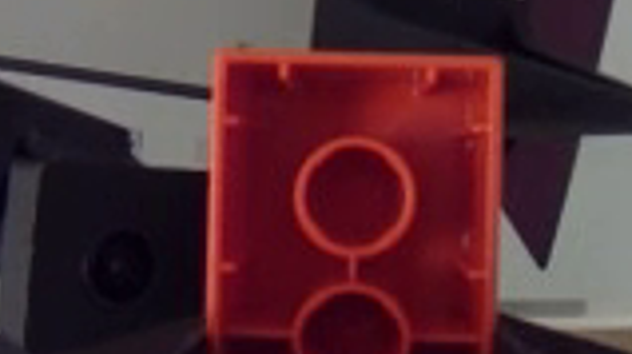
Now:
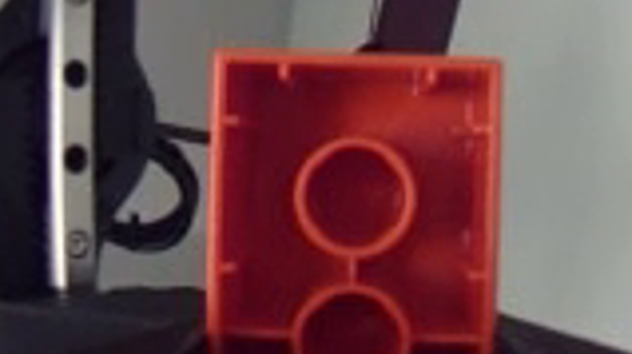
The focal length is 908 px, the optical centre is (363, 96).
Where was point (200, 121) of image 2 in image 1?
hidden
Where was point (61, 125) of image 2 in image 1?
hidden
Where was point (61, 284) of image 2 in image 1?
out of view
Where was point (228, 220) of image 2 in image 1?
on the gripper
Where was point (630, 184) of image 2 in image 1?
out of view
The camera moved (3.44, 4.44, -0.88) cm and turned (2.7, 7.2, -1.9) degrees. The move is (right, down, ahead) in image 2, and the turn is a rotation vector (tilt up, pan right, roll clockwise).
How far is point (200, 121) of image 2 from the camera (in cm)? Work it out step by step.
In image 1: hidden, so can't triangulate
Depth by eye ~ 288.8 cm
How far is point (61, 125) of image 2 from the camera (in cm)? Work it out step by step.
In image 1: hidden, so can't triangulate
Depth by eye ~ 19.8 cm
